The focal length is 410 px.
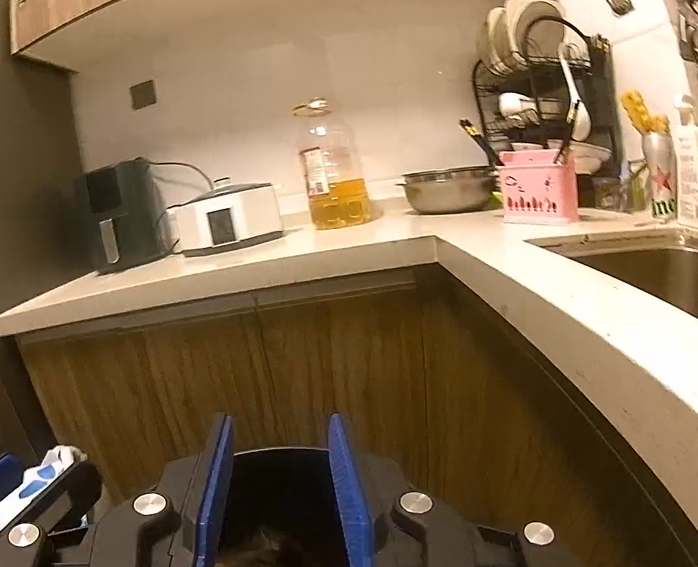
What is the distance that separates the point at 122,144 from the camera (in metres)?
1.177

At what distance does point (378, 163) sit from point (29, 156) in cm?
104.5

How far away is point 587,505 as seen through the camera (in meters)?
0.267

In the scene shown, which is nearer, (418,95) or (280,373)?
(280,373)

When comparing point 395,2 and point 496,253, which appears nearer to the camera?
point 496,253

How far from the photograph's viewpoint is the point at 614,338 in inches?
8.57

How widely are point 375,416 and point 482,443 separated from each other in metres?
0.260

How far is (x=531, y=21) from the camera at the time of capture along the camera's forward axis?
78.0 cm

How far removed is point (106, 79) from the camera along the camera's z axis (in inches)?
44.08

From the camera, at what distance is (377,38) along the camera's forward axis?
3.763 feet

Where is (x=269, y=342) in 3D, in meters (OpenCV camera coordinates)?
(-0.149, 0.110, 0.762)

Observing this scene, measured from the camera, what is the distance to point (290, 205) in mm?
1244

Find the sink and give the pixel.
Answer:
(696,284)

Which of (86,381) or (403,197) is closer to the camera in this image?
(86,381)

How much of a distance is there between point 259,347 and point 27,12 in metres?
1.174

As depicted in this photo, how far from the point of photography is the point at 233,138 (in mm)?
1197

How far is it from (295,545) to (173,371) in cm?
56.3

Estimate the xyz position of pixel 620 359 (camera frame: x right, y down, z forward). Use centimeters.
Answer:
(16.1, 3.8, 20.1)
